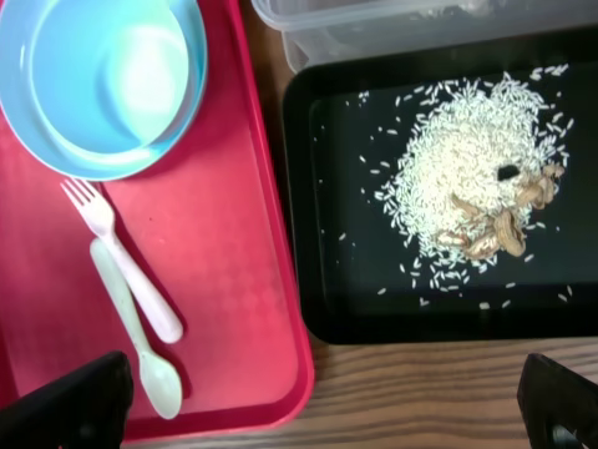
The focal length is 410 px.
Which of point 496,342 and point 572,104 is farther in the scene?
point 496,342

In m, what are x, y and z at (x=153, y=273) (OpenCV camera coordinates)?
(-0.119, 0.041, 0.342)

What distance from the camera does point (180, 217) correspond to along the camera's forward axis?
1.091 ft

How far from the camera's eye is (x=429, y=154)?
281 mm

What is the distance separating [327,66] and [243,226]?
134 millimetres

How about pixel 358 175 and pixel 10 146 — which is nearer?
pixel 358 175

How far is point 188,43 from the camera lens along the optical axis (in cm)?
29.0

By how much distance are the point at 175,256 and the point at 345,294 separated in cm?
14.2

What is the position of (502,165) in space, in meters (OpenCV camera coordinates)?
(0.140, -0.041, 0.267)

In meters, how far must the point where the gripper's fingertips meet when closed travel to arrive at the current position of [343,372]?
0.234

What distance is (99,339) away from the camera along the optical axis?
1.178 feet

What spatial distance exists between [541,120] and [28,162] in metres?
0.412

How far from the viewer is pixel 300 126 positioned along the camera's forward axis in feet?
0.959

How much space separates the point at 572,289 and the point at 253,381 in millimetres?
247

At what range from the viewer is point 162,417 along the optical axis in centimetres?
34.9

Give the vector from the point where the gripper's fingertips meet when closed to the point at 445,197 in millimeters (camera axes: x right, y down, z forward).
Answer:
(98, -54, 184)

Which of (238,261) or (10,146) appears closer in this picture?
(238,261)

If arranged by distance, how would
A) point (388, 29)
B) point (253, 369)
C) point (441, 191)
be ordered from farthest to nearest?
point (253, 369), point (441, 191), point (388, 29)

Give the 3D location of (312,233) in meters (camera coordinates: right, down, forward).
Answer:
(0.010, 0.007, 0.302)

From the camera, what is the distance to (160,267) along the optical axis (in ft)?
1.116

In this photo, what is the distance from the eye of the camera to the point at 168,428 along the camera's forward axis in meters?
0.339

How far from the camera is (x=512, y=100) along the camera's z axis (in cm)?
26.7

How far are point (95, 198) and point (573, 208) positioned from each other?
0.364 meters

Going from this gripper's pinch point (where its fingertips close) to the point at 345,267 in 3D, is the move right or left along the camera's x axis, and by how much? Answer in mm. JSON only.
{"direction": "right", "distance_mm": 30}

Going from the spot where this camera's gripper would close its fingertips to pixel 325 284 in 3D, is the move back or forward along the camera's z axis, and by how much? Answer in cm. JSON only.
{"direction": "forward", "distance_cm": 21.3}

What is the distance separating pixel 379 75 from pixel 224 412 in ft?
0.944

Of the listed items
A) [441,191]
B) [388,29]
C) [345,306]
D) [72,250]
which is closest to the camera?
[388,29]
